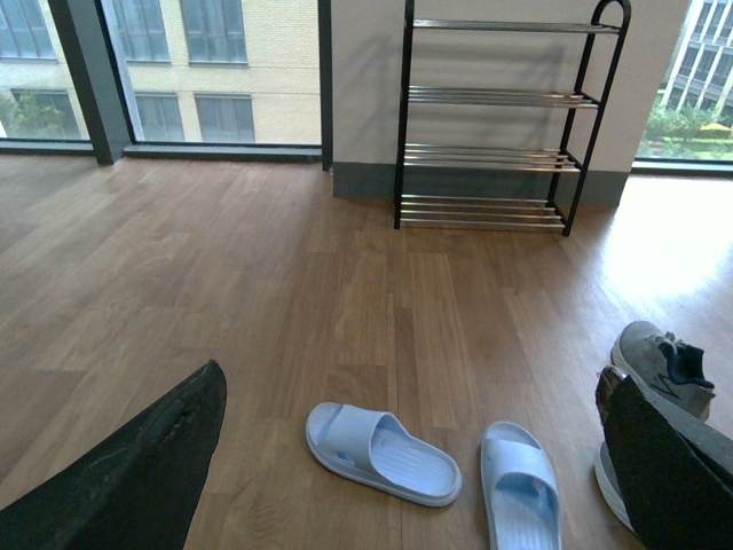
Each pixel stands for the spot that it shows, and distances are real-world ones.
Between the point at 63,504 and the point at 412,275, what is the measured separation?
101.7cm

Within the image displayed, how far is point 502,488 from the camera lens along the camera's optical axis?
59.9 cm

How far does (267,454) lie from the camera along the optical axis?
65.4 cm

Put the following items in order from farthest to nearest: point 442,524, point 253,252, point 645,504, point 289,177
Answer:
point 289,177
point 253,252
point 442,524
point 645,504

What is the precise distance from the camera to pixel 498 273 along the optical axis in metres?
1.078

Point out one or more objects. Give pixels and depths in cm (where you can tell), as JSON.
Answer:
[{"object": "slides", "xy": [383, 454], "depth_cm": 64.1}, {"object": "rack", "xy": [498, 97]}]

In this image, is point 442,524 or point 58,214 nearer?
point 442,524

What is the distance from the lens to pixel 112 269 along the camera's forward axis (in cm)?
108.8

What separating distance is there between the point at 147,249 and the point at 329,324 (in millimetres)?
584

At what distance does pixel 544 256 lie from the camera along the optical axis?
3.783 ft

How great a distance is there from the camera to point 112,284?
40.49 inches

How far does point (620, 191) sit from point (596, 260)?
0.460m

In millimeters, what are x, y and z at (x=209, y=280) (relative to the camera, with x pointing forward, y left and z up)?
(1048, 361, 4)

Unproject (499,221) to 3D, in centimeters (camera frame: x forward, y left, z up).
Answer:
(133.4, -38.9, 17.5)

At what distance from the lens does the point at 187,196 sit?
146.4cm

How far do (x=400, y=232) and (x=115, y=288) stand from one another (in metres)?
0.718

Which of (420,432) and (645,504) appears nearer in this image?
(645,504)

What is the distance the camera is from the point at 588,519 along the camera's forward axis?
0.577 m
